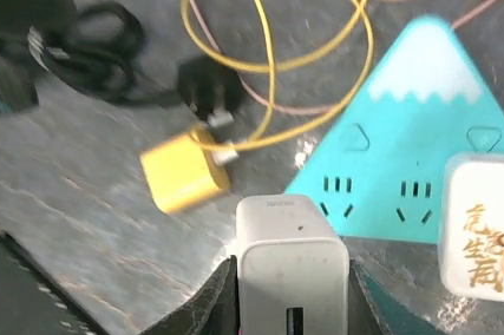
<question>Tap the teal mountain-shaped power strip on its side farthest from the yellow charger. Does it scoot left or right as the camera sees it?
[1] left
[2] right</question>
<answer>[1] left</answer>
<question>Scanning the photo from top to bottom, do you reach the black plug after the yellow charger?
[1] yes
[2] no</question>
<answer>[2] no</answer>
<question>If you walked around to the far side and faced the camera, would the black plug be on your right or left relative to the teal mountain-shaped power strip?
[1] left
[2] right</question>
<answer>[2] right</answer>
